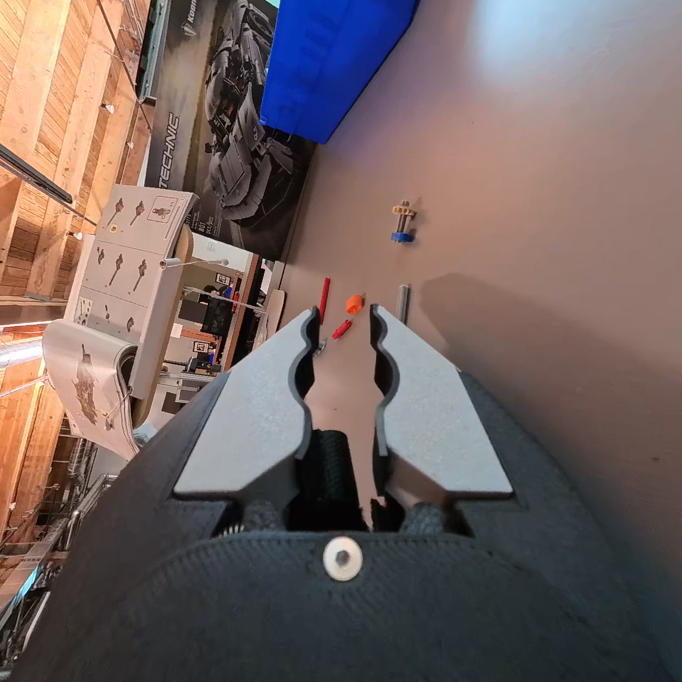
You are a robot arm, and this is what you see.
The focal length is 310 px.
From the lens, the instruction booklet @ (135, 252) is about 0.495m away.
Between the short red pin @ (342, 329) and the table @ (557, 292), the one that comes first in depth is the table.
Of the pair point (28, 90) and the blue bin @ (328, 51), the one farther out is point (28, 90).
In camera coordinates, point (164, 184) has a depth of 0.562m.
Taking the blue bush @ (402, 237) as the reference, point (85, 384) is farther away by 0.312m.
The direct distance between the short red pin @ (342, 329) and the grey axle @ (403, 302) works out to 0.073m.
